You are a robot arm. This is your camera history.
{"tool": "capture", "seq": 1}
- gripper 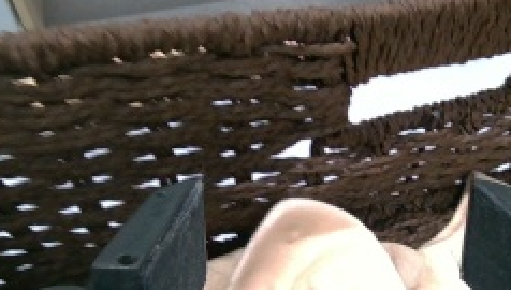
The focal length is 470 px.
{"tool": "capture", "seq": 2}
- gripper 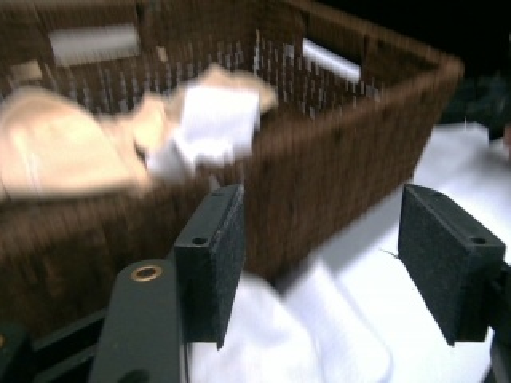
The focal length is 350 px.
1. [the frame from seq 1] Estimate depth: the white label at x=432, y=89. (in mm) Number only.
178
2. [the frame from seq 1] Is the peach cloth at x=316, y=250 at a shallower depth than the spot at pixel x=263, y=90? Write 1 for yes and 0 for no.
0
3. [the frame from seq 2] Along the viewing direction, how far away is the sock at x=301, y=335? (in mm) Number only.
195
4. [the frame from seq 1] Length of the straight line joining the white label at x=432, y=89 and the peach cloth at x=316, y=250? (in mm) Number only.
78
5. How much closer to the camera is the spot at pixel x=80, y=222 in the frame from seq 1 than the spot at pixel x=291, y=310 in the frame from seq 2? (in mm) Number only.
55
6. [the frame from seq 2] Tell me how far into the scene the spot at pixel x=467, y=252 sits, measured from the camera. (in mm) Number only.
66
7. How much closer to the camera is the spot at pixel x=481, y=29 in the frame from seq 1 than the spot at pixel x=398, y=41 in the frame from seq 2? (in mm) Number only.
138
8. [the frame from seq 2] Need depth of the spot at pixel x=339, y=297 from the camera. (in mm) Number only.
230
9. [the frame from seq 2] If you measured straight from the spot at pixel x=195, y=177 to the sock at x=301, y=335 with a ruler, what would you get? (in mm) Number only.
116
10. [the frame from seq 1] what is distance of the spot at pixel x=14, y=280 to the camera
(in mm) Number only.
178
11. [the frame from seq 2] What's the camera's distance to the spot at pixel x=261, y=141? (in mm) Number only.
360
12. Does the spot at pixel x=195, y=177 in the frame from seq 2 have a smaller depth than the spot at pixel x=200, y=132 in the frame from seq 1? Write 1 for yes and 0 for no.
1
